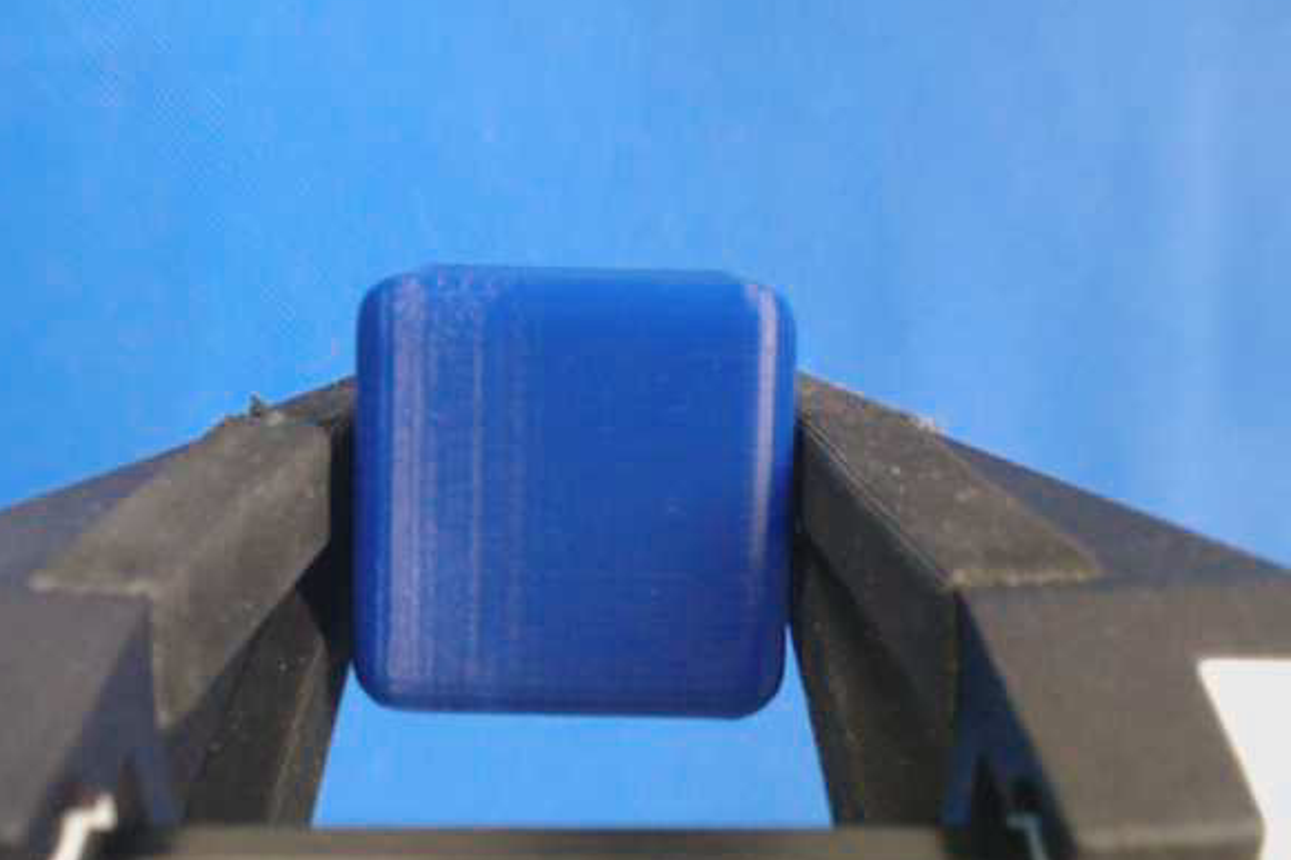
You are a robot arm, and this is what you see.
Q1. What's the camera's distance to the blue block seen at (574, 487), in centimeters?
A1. The depth is 12.6 centimeters.

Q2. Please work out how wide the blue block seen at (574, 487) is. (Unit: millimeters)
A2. Close to 40 millimeters.

